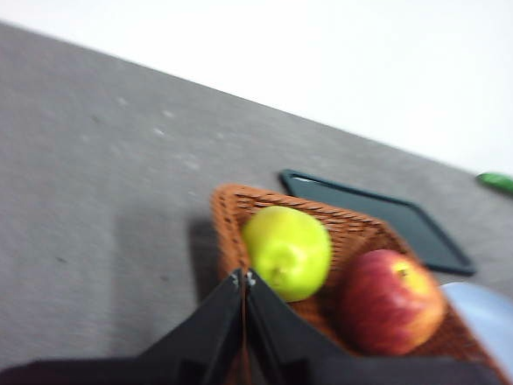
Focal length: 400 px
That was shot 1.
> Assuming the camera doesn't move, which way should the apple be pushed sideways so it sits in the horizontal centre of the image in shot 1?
Left.
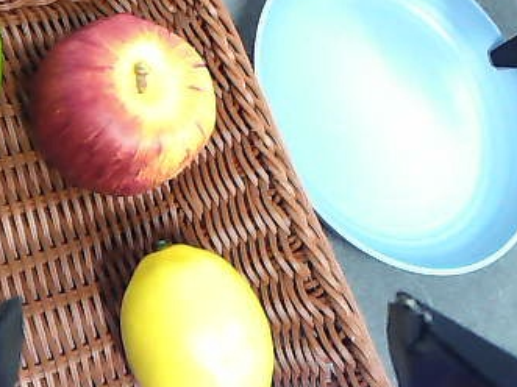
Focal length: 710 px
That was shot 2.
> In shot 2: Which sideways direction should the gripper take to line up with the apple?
Left.
